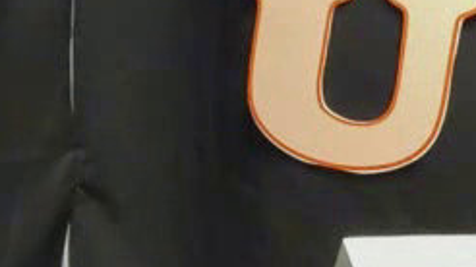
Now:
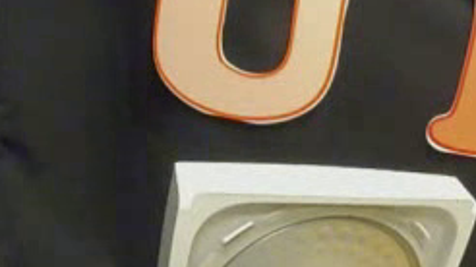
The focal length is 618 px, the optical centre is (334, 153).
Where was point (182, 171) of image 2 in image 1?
[353, 247]
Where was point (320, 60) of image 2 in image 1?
[428, 108]
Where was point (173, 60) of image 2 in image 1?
[270, 107]
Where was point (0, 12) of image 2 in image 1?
[82, 51]
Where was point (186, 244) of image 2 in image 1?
out of view
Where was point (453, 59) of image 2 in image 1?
out of view
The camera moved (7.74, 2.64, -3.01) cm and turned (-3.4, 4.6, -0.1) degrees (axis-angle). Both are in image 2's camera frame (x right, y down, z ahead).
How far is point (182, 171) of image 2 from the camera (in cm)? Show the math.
Same point in image 1: (353, 247)
Lens distortion: too large to triangulate
Depth by eye ~ 38.4 cm
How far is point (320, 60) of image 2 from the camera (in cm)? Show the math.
Same point in image 1: (428, 108)
Lens distortion: too large to triangulate
Depth by eye ~ 82.4 cm
